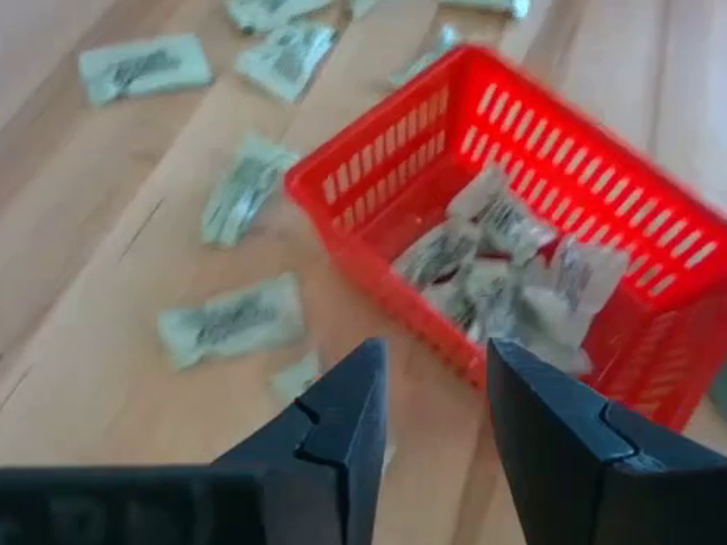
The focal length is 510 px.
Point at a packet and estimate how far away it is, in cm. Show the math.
Position in the image: (150, 67)
Edge pixels: (82, 80), (204, 56)
Span in pixels = sqrt((204 - 82)^2 + (80 - 56)^2) = 124 px
Real span: about 6.1 cm
Distance from the camera = focal length * real span / span in pixels = 510 * 6.1 / 124 = 25.1 cm
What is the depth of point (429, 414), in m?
0.204
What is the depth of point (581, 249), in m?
0.233
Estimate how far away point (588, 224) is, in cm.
23.1
